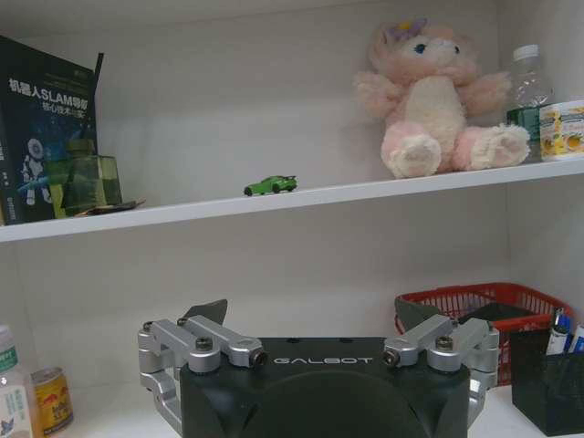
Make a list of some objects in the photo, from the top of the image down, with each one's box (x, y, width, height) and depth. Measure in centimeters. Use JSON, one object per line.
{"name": "pink plush toy", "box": [355, 20, 174, 158], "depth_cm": 56.4}
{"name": "dark blue book", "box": [0, 36, 95, 188], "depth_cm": 55.2}
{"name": "clear plastic bottle", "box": [507, 45, 46, 118], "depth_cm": 54.7}
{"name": "green glass bottle", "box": [47, 139, 75, 79], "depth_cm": 54.7}
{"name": "green toy car", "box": [244, 176, 53, 20], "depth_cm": 50.1}
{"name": "red plastic basket", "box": [399, 283, 173, 103], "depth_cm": 70.9}
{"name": "black mesh pen holder", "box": [510, 330, 74, 106], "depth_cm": 44.9}
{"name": "yellow drink can", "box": [32, 368, 41, 68], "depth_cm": 57.7}

